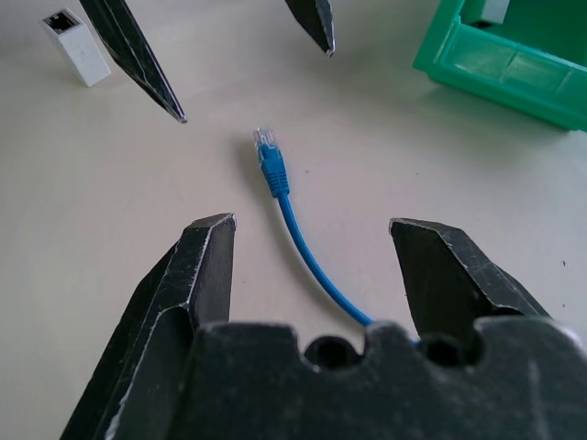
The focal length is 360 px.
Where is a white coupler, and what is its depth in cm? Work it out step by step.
Pixel: (76, 45)
Endpoints: (64, 55), (92, 36)
Size in pixels = √((92 − 64)² + (55 − 36)²) = 34 px
Real size ≈ 2.0 cm
Depth = focal length × real size / size in pixels = 360 × 2.0 / 34 = 21.2 cm
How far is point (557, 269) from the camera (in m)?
0.183
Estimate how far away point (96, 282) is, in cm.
17.9
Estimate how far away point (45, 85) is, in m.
0.233
